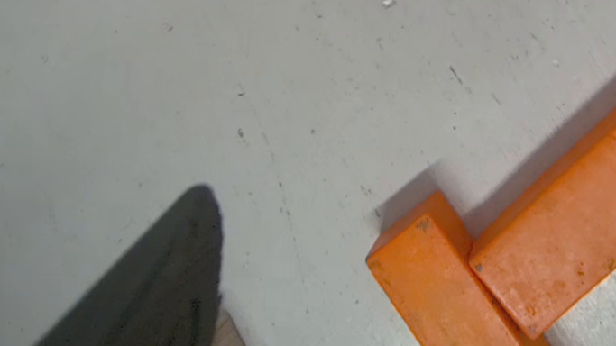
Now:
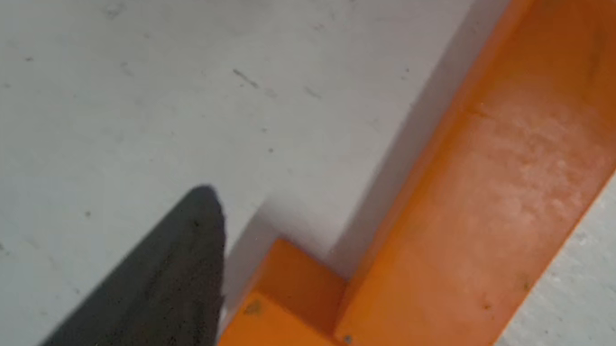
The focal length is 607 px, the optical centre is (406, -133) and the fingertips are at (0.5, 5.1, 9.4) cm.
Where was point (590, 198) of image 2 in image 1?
out of view
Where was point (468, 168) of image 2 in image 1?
[597, 173]
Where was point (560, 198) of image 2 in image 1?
out of view
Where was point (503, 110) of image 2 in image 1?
out of view
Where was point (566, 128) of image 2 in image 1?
out of view
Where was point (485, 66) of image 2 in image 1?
out of view
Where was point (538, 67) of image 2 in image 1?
out of view
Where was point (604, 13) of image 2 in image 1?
out of view
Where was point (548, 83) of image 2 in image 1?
out of view
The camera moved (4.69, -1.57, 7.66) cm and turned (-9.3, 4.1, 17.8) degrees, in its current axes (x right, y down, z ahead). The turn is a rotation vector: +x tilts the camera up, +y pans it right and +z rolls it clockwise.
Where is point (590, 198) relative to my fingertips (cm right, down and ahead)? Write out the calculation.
Same point in image 1: out of view, so can't triangulate
Depth by eye ≈ 10.5 cm
Right of the camera ≈ 3.2 cm
Down from the camera ≈ 5.3 cm
From the fingertips = (right, down, depth) - fingertips = (3.2, 5.3, 10.5) - (0.5, 5.1, 9.4) = (2.7, 0.2, 1.1) cm
Between the fingers? maybe
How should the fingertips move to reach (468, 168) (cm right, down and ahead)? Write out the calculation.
Same point in image 1: (597, 173)
Lens distortion: small
With the camera's turn undone = (597, 173) rotated by (9.3, -4.1, -17.8) degrees = (604, -5)
Disparity in y = -5 - 168 = -173 px
Pixels from centre = -5 - (-133) = 128 px
Depth = (focal length * move down - pixels from centre * move ahead) / disparity = (607 * (-1.57) - 128 * 7.66) / (-173) = (-952.99 - 980.48) / (-173) = -1933.47 / (-173) = 11.2 cm
Right of the camera ≈ 1.1 cm
Down from the camera ≈ 5.2 cm
From the fingertips = (right, down, depth) - fingertips = (1.1, 5.2, 11.2) - (0.5, 5.1, 9.4) = (0.6, 0.1, 1.8) cm
Between the fingers? no
